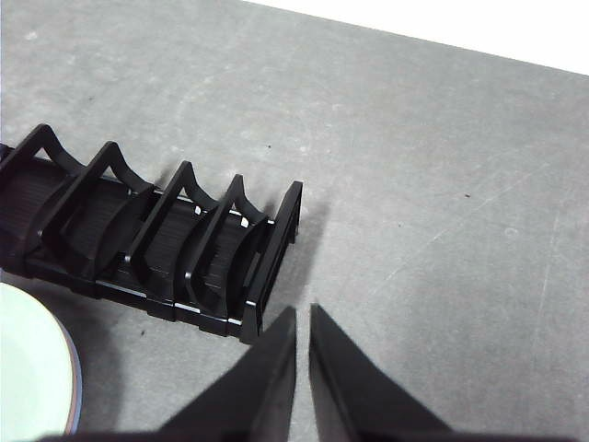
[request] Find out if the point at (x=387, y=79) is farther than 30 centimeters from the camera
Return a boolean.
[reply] True
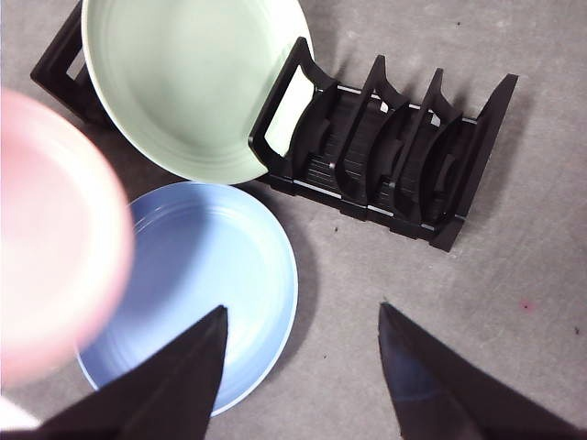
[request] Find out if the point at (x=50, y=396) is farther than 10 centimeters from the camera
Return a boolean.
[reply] True
